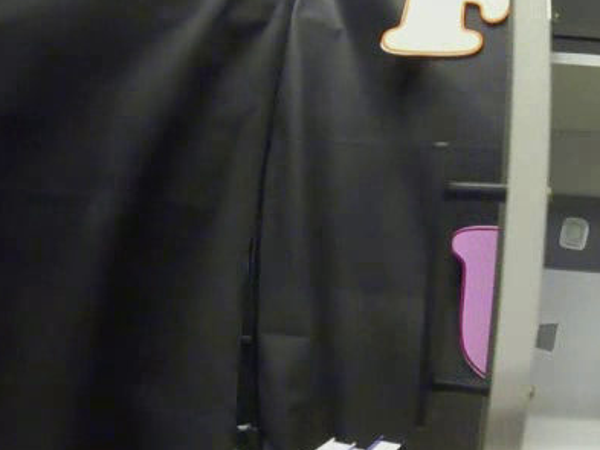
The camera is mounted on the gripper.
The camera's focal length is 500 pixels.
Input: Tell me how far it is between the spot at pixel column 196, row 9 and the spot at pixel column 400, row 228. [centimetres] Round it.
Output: 51
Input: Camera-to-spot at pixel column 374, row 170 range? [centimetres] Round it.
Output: 81
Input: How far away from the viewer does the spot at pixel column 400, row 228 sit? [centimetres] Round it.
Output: 78
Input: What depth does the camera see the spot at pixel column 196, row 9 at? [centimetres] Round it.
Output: 65
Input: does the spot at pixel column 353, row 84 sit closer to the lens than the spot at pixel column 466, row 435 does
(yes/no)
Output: no
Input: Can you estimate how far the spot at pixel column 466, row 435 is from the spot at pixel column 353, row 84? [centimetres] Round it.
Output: 72
